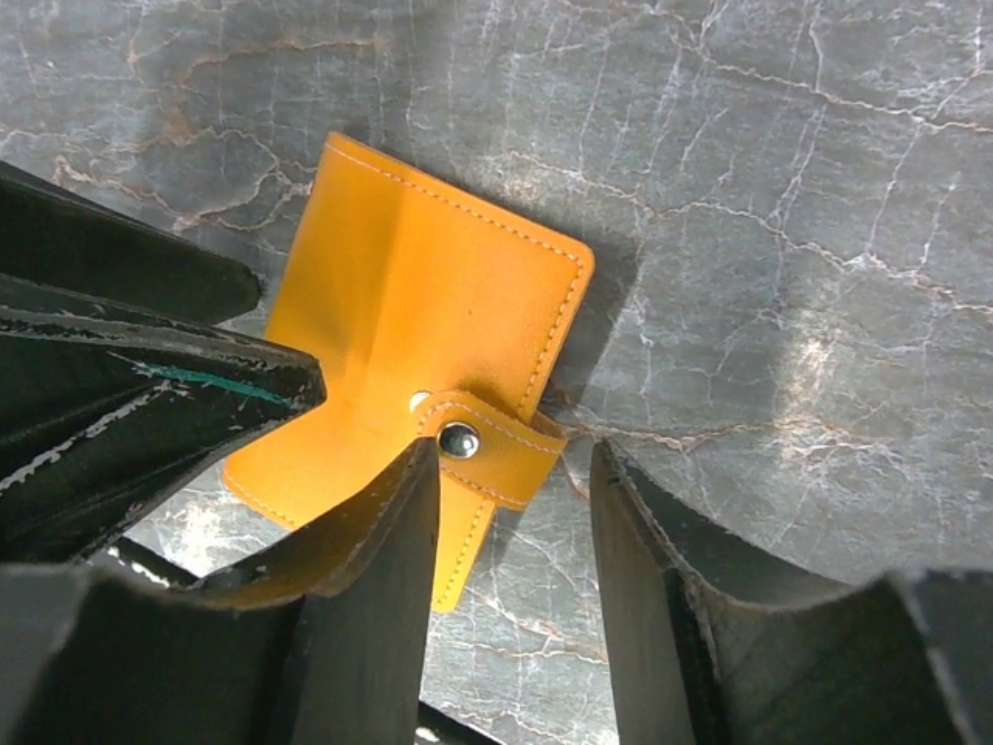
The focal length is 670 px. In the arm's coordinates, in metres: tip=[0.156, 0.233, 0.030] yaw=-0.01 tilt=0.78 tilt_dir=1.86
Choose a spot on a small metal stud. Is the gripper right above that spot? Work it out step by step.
Small metal stud: pixel (458, 438)
Going straight down, the gripper lands at: (525, 439)
Error right in the image ≈ -0.016 m
Error up in the image ≈ 0.000 m
Image right, in the arm's axes = (cos(yaw), sin(yaw)) = (cos(-0.01), sin(-0.01)) = (1.000, -0.010)
Image up, in the arm's axes = (-sin(yaw), cos(yaw)) = (0.010, 1.000)
Move = error right · image right + error up · image up = -0.016 · (1.000, -0.010) + 0.000 · (0.010, 1.000) = (-0.016, 0.000) m
New position = tip + move = (0.156, 0.233) + (-0.016, 0.000) = (0.140, 0.233) m
Distance to move = √((-0.016)² + 0.000²) = 0.016 m
Lined up (within 0.02 m)? 0.016 < 0.02, so yes
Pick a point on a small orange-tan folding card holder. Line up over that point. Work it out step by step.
Small orange-tan folding card holder: pixel (435, 286)
Going straight down, the gripper lands at: (525, 439)
Error right in the image ≈ -0.023 m
Error up in the image ≈ 0.036 m
Image right, in the arm's axes = (cos(yaw), sin(yaw)) = (cos(-0.01), sin(-0.01)) = (1.000, -0.010)
Image up, in the arm's axes = (-sin(yaw), cos(yaw)) = (0.010, 1.000)
Move = error right · image right + error up · image up = -0.023 · (1.000, -0.010) + 0.036 · (0.010, 1.000) = (-0.023, 0.036) m
New position = tip + move = (0.156, 0.233) + (-0.023, 0.036) = (0.133, 0.269) m
Distance to move = √((-0.023)² + 0.036²) = 0.043 m
Lined up before moving (within 0.02 m)? 0.043 ≥ 0.02, so no
